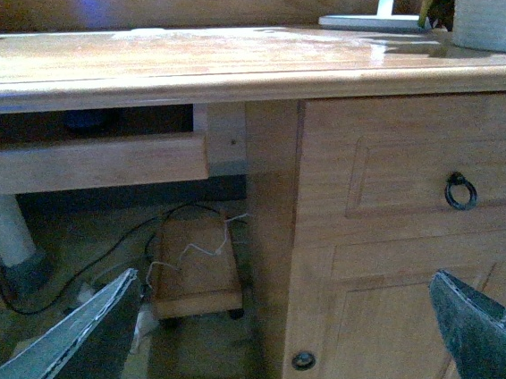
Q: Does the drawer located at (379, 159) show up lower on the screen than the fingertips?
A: no
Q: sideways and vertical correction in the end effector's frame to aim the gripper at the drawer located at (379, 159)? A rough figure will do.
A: right: 13 centimetres, down: 9 centimetres
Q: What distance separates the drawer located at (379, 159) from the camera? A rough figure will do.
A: approx. 40 centimetres
